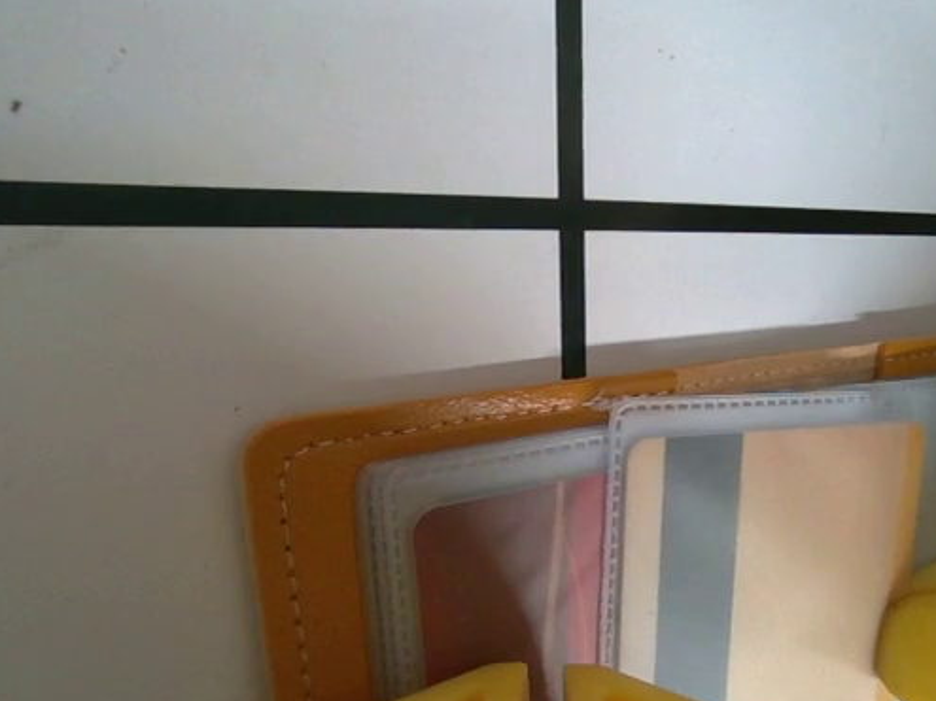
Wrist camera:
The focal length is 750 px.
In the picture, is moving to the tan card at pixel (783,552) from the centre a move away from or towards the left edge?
away from
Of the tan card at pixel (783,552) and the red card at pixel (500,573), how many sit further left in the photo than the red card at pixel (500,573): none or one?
none
